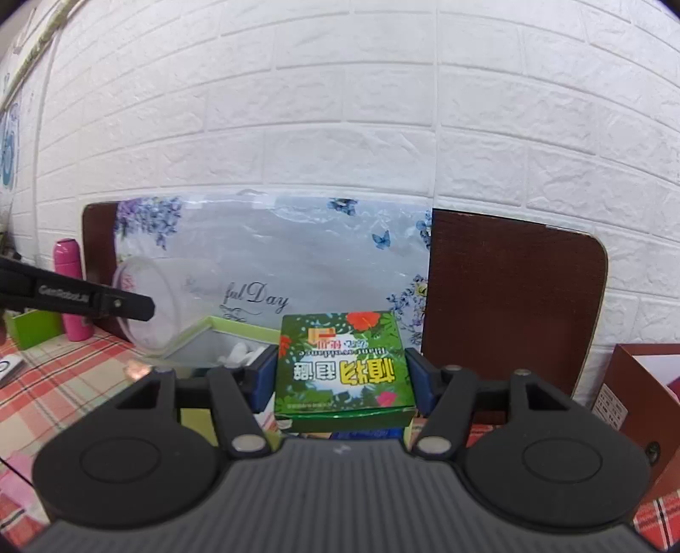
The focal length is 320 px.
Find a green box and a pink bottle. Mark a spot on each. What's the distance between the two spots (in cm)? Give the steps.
Green box: pixel (341, 371), depth: about 12.3 cm
Pink bottle: pixel (81, 329), depth: about 45.9 cm
Difference across the image: about 51.4 cm
Depth difference = 45.9 - 12.3 = 33.6 cm
Total distance = sqrt(difference across the image^2 + depth difference^2) = sqrt(51.4^2 + 33.6^2) = 61.4 cm
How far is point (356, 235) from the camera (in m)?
0.33
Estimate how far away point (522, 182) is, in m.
0.29
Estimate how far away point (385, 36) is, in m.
0.29
